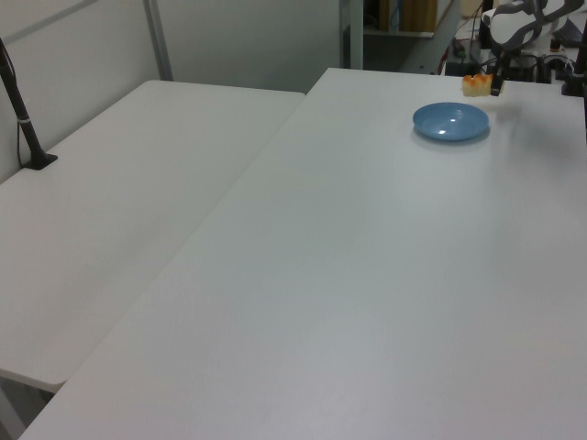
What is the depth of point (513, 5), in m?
1.253
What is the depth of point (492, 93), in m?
1.545
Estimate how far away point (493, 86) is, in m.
1.506
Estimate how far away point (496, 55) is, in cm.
145.6
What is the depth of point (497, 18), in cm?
126.3
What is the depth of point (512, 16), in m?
1.230
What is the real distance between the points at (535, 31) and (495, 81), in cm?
23.0
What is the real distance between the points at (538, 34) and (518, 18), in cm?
8.9
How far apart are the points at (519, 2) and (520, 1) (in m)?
0.006
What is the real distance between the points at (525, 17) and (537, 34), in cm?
8.7
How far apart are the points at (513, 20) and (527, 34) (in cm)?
4.7
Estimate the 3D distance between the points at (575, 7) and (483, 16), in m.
0.373
